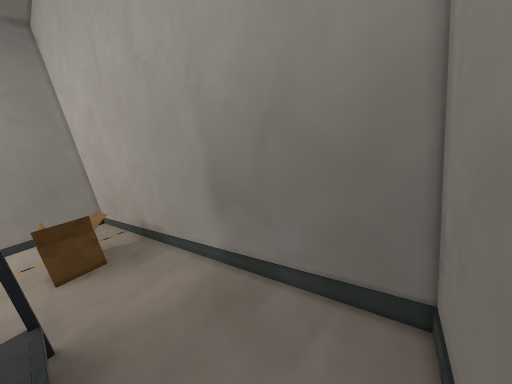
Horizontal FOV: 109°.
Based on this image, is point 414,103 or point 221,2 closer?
point 414,103

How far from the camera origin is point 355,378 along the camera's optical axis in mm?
519

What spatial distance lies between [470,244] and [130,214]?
8.225 feet

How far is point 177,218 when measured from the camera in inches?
56.24

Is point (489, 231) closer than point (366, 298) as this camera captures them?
Yes

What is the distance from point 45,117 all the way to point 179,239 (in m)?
2.71

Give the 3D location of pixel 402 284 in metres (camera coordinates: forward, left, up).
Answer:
(0.615, -0.494, -0.312)

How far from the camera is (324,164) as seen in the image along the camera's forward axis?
656 millimetres

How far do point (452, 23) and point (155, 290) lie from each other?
1.52 metres

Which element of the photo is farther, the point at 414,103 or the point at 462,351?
the point at 414,103

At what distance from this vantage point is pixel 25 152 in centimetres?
227.0

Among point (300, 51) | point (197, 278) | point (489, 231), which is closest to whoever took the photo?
point (489, 231)

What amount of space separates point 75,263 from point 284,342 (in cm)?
160.4

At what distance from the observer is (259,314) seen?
0.78m

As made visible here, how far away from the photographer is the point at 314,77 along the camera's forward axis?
0.60 metres

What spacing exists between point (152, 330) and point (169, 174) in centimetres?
91.1

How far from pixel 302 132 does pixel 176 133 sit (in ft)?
2.68

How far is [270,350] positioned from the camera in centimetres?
63.2

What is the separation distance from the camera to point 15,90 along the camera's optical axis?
7.267 feet

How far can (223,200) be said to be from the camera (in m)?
1.04

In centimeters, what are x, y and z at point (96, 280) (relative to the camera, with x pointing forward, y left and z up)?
(127.8, 111.7, -62.0)

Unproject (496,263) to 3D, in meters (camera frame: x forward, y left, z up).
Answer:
(0.227, -0.300, -0.089)

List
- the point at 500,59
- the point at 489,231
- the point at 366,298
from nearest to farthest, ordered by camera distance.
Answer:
the point at 500,59 → the point at 489,231 → the point at 366,298
